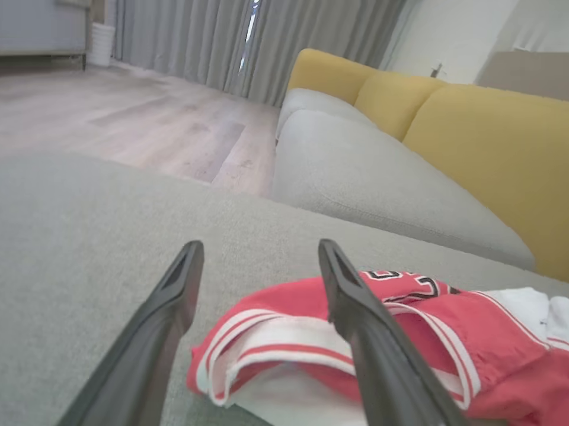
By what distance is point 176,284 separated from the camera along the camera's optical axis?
0.08 m

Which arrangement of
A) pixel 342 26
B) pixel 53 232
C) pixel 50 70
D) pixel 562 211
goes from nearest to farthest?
pixel 53 232, pixel 562 211, pixel 50 70, pixel 342 26

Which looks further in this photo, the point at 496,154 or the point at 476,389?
the point at 496,154

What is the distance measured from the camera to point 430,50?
2.26 m

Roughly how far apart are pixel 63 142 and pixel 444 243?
139.9cm

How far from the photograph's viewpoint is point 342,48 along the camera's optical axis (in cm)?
323.9

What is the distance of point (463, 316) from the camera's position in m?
0.20

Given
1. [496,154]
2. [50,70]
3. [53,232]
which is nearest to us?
[53,232]

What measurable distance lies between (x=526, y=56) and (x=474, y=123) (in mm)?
615

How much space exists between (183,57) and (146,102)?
158.7 centimetres

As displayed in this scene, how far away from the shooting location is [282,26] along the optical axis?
3138mm

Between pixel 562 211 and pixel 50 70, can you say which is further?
pixel 50 70

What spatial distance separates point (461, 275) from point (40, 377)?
0.40 metres

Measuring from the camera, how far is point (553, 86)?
116.9 cm

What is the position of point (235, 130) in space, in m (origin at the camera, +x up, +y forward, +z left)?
(0.592, 2.073, 0.353)

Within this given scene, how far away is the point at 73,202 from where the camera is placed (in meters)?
0.25

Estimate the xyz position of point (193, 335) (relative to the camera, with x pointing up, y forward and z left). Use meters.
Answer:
(-0.075, 0.169, 0.056)

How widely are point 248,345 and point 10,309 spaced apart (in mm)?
142

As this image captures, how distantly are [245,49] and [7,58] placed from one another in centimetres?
218.4

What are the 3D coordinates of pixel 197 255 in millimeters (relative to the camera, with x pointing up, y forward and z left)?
(-14, 95, 29)

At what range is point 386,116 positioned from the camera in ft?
5.97

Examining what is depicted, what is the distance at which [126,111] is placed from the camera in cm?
171.6

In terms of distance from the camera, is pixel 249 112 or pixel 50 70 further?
pixel 249 112
